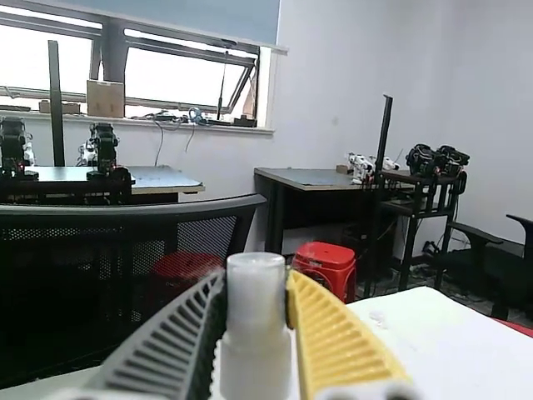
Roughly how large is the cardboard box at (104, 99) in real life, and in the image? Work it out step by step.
Physical size ~ 19.1 cm
Endpoints: (104, 116), (106, 81)
Apparent size = sqrt((106 - 104)**2 + (116 - 81)**2) = 35 px
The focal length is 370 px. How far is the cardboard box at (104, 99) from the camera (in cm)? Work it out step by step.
Distance from the camera = focal length * physical size / apparent size = 370 * 19.1 / 35 = 201.9 cm
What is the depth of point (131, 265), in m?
0.606
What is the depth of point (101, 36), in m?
2.102
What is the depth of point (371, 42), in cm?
287.9
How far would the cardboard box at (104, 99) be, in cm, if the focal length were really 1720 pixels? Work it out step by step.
Distance from the camera = focal length * physical size / apparent size = 1720 * 19.1 / 35 = 938.6 cm
